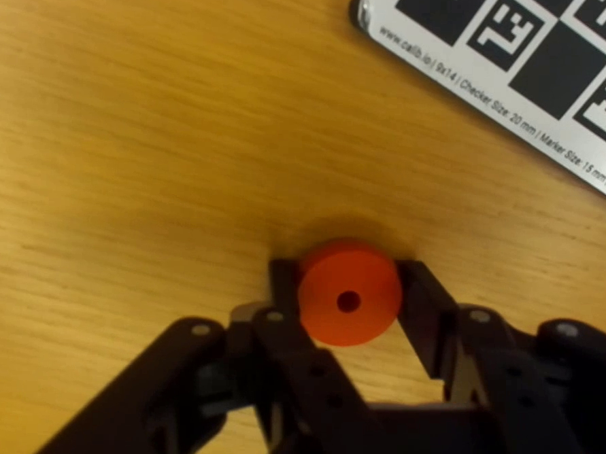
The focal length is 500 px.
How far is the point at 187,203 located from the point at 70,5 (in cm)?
6.4

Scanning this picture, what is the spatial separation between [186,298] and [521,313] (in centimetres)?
11.8

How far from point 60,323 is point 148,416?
93mm

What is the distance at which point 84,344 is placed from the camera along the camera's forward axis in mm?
169

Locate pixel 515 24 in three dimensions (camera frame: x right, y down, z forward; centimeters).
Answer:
(5.6, -5.4, 13.9)

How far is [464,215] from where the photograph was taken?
167 mm

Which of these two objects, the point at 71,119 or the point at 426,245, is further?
the point at 426,245

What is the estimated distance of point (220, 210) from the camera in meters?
0.156

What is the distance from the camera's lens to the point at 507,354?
10.7 centimetres

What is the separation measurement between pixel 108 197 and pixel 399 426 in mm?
107

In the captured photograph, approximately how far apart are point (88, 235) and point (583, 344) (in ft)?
0.453

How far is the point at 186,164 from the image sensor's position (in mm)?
150

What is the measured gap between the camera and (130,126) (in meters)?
0.143

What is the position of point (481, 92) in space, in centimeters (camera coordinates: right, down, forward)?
(5.0, -3.8, 14.5)

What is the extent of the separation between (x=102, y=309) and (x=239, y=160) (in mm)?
70

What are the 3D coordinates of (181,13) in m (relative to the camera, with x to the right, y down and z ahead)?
(-0.033, -0.059, 0.134)

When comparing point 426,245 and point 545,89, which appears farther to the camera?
point 426,245

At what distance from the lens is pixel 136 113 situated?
0.466 ft

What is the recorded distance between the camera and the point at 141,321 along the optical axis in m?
0.168

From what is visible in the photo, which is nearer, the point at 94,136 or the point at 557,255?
the point at 94,136

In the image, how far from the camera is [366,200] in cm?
16.1
